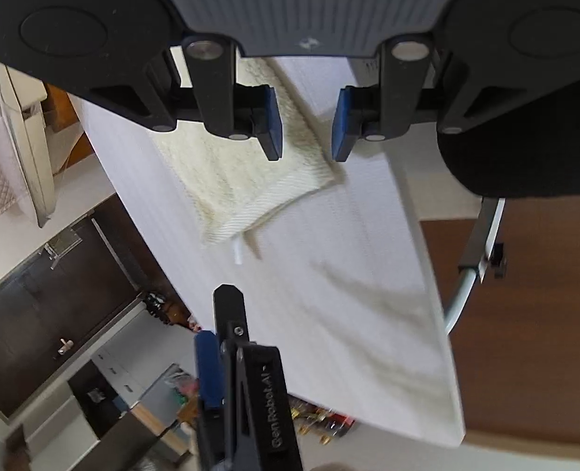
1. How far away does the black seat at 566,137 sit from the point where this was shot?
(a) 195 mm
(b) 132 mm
a
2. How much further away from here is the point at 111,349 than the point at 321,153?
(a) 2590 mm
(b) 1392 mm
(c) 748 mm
a
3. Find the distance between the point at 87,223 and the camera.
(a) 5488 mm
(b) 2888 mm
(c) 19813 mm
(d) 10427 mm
b
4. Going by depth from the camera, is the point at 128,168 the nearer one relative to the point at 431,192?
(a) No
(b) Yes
b
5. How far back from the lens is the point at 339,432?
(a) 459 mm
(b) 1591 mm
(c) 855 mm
b
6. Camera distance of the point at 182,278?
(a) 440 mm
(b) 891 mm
a
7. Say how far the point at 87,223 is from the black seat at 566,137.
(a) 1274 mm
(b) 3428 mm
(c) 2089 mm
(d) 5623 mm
b
